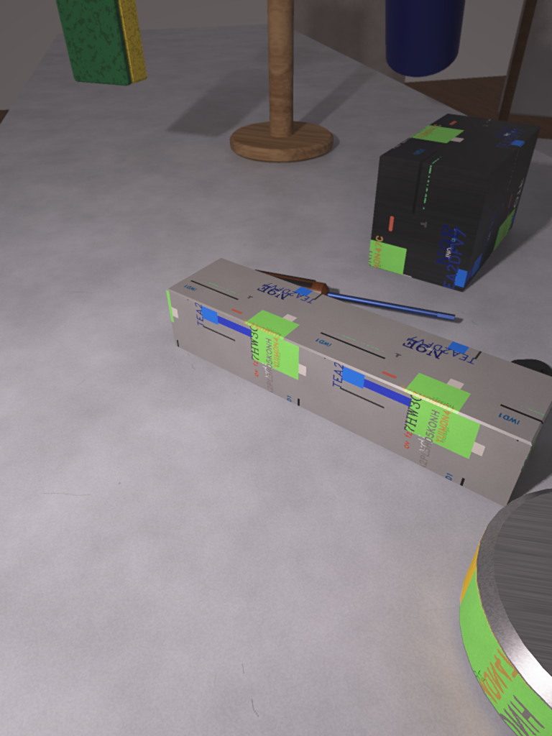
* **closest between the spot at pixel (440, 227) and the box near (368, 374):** box near (368, 374)
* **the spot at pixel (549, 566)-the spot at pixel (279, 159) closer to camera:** spot at pixel (549, 566)
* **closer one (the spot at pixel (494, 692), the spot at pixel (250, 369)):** spot at pixel (494, 692)
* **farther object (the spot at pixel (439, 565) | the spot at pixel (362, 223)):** spot at pixel (362, 223)
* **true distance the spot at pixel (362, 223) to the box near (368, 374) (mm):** 245
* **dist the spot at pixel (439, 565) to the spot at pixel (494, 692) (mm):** 48
